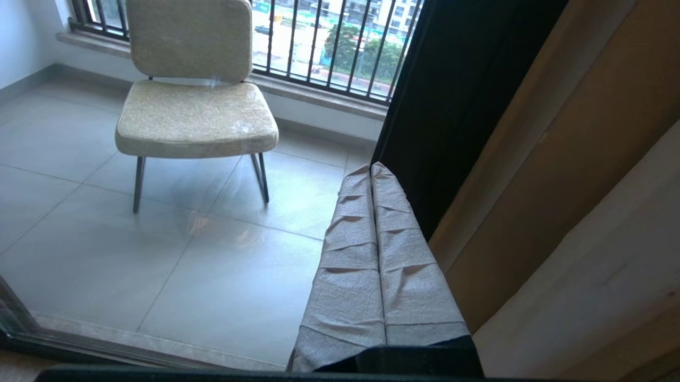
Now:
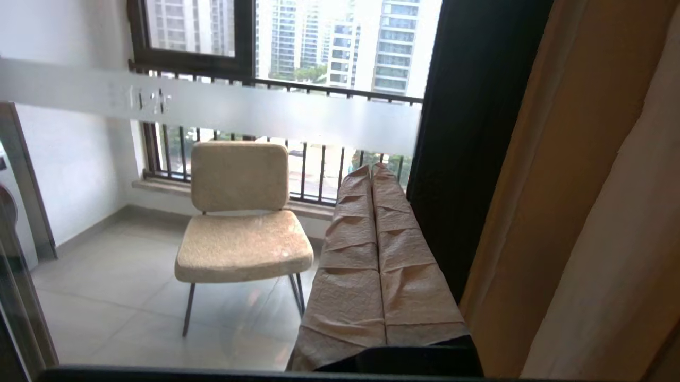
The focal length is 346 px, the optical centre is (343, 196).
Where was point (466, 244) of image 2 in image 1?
[476, 113]
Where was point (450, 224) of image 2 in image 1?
[462, 84]
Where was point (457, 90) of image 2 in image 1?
out of view
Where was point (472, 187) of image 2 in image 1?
[505, 28]
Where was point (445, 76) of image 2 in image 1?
out of view
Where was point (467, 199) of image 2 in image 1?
[492, 48]
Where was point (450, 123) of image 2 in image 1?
out of view
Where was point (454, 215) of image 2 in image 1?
[470, 70]
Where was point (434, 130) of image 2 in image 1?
out of view
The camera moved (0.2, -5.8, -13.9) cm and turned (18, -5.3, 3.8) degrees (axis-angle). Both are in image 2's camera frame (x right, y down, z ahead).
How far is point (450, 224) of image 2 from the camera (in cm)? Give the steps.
Same point in image 1: (462, 84)
Lens distortion: small
Without the rotation = (462, 84) rotated by (-18, 5.3, -3.8) degrees = (488, 186)
Shift in x = 488 - 450 = 38 px
Pixels from centre = 488 - 343 = 145 px
Depth = (focal length * move right - pixels from centre * move ahead) / shift = (346 * 0.2 - 145 * (-13.9)) / 38 = (69.2 - (-2015.5)) / 38 = 2084.7 / 38 = 54.9 cm
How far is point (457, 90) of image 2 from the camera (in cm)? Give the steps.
Same point in image 1: out of view, so can't triangulate
Depth ≈ 48.1 cm
